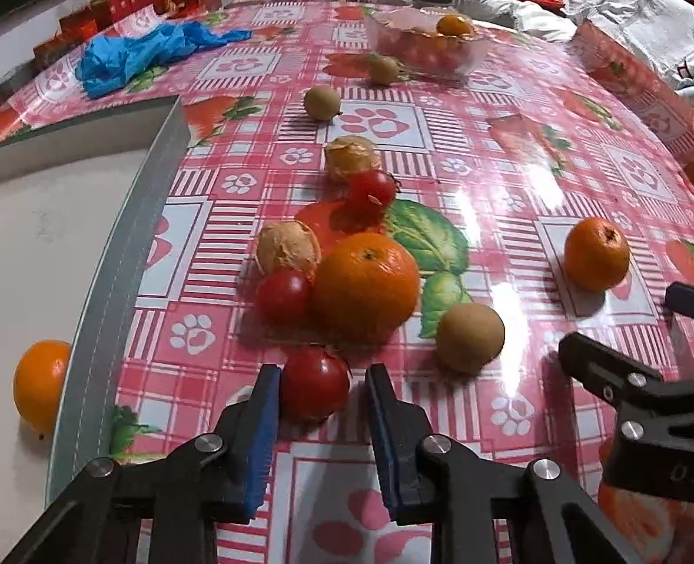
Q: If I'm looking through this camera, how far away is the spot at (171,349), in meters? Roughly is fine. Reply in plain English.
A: The estimated depth of the spot at (171,349) from the camera is 0.13 meters.
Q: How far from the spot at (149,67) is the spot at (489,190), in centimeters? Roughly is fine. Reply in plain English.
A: The spot at (489,190) and the spot at (149,67) sit about 38 centimeters from each other.
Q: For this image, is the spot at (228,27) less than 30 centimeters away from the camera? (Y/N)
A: N
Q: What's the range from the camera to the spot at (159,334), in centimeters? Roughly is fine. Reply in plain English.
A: Looking through the camera, the spot at (159,334) is about 14 centimeters away.
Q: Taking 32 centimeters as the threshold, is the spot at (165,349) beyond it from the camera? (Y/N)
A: N
